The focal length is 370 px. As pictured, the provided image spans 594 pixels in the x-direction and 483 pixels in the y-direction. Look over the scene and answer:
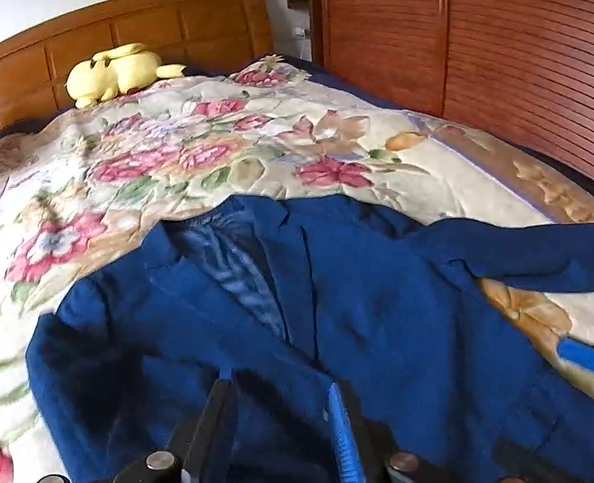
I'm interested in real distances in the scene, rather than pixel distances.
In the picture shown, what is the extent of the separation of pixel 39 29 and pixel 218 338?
1.464 meters

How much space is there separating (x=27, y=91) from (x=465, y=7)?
1.448 m

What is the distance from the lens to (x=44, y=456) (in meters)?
0.218

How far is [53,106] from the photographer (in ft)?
3.660

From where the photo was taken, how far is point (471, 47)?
2.475 feet

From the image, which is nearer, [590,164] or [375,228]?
[375,228]

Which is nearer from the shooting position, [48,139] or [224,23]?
[48,139]

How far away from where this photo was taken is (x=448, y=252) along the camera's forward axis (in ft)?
1.295

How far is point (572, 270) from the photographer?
1.201ft

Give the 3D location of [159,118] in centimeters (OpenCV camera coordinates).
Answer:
(-39.4, -37.3, 98.7)

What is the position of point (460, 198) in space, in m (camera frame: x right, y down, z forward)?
(0.248, -0.072, 0.521)

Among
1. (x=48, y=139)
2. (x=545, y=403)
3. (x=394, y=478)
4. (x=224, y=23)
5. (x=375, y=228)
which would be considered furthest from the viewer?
(x=224, y=23)

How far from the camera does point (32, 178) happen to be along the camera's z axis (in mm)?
744

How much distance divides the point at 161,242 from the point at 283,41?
143.3 cm

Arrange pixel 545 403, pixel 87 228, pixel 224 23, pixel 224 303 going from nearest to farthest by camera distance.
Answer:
pixel 545 403
pixel 224 303
pixel 87 228
pixel 224 23

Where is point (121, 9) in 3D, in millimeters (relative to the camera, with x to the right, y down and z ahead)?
(-667, -951, 1125)

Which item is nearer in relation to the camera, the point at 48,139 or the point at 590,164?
the point at 590,164

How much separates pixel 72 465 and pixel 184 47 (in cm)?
149.1

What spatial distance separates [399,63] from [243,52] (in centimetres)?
71.4

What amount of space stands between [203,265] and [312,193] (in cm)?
20.4

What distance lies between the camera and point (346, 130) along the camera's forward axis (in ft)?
2.356

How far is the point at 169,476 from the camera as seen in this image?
6.4cm

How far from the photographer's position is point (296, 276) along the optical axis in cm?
39.8
